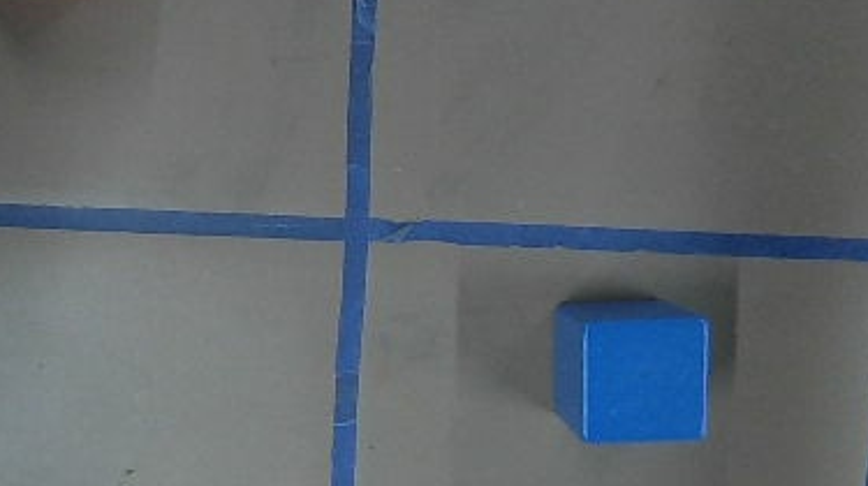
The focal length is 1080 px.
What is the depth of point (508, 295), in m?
0.457
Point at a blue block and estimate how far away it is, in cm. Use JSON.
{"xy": [635, 355], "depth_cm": 41.2}
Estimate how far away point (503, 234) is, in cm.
45.3
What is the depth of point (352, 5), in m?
0.436
